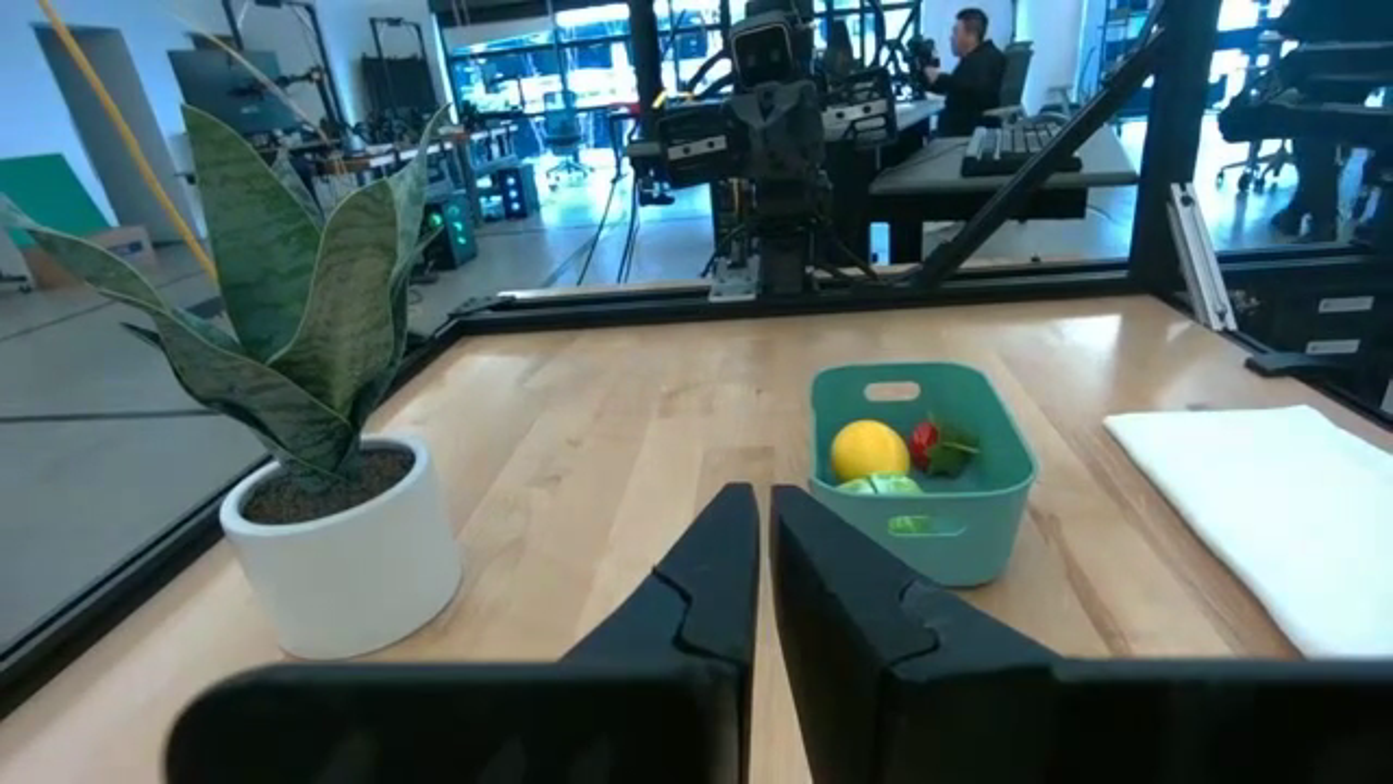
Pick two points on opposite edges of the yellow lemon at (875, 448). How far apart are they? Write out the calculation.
Physical span ≈ 4.2 cm
Edge pixels: (832, 454), (905, 444)
Apparent span = √((905 - 832)² + (454 - 444)²) = 74 px
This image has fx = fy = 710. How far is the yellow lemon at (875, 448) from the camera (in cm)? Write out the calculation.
Distance = focal length · physical span / apparent span = 710 · 4.2 / 74 = 40.3 cm
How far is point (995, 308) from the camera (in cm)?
70.0
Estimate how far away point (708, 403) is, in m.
0.562
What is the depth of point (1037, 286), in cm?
71.3
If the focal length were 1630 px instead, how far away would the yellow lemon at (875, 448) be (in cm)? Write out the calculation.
Distance = focal length · physical span / apparent span = 1630 · 4.2 / 74 = 92.5 cm
